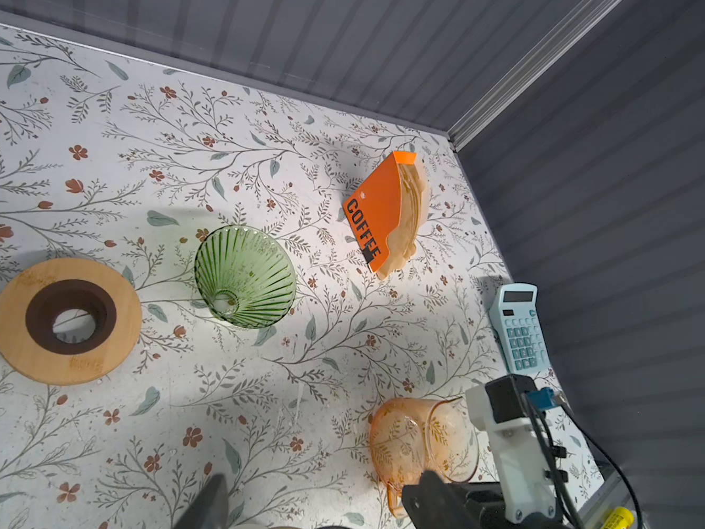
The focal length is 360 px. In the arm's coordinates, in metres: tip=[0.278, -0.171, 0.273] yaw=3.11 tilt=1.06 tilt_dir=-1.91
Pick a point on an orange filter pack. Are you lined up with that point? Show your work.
Orange filter pack: at (385, 214)
Going straight down, the gripper lands at: (164, 504)
Gap right in the image: about 0.207 m
Gap up in the image: about 0.318 m
Image right, in the arm's axes = (cos(yaw), sin(yaw)) = (cos(3.11), sin(3.11)) = (-1.000, 0.032)
Image up, in the arm's axes = (-sin(yaw), cos(yaw)) = (-0.032, -1.000)
Move = gap right * image right + gap up * image up = 0.207 * (-1.000, 0.032) + 0.318 * (-0.032, -1.000) = (-0.217, -0.311) m
New position = tip + move = (0.278, -0.171) + (-0.217, -0.311) = (0.061, -0.482) m
Distance to move = sqrt((-0.217)^2 + (-0.311)^2) = 0.379 m
Lined up (within 0.02 m)? 0.379 >= 0.02, so no
